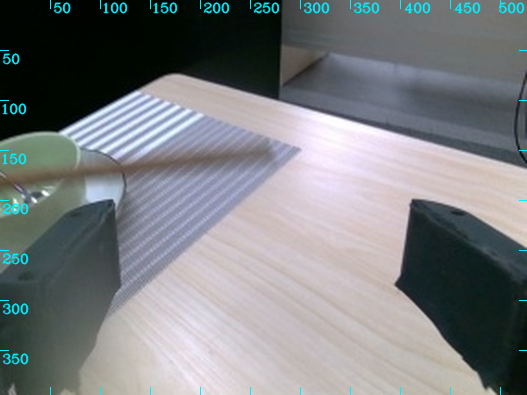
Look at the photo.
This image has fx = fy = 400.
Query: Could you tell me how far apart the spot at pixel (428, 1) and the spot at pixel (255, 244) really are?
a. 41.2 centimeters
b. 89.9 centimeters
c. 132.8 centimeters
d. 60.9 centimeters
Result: c.
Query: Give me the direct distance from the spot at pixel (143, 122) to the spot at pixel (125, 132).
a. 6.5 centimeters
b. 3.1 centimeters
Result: b.
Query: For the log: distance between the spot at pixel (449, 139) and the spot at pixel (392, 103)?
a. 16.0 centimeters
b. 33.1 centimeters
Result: b.
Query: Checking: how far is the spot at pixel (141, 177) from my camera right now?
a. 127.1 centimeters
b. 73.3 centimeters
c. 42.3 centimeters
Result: c.
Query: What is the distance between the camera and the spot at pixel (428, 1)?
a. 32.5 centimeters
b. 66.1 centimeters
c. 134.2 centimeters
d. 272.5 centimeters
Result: c.
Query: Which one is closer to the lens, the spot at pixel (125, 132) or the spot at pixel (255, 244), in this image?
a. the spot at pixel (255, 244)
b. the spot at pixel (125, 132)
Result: a.
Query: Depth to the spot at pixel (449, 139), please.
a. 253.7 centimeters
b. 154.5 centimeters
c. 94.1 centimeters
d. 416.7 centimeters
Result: b.
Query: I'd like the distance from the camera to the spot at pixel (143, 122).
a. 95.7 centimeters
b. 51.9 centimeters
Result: b.
